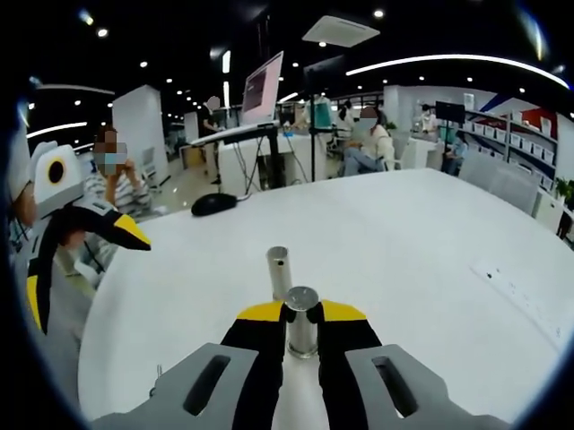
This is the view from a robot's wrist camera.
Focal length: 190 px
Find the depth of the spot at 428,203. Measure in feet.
Estimated at 1.3ft.

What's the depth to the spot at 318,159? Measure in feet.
6.7ft, roughly.

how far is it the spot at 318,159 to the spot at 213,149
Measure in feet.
Roughly 7.1ft in a straight line.

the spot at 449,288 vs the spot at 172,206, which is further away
I'd go with the spot at 172,206.

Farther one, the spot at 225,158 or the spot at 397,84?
It would be the spot at 397,84.

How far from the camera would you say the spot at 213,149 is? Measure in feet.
I'd estimate 10.1ft.

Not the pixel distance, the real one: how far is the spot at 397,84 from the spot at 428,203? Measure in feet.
Around 20.0ft, point to point.

